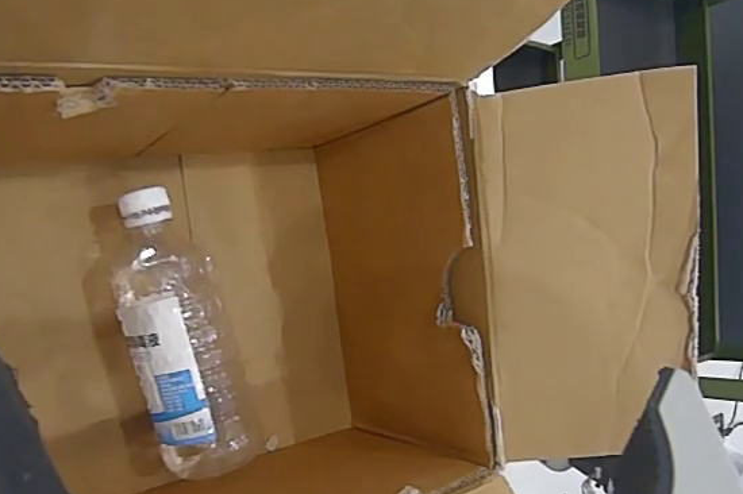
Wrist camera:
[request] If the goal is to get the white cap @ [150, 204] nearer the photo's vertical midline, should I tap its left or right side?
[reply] left
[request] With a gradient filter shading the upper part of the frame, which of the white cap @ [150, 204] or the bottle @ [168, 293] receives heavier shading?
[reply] the white cap
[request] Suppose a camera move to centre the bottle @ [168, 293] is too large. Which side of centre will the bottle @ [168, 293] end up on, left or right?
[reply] right
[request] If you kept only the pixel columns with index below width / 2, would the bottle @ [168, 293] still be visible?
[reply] yes
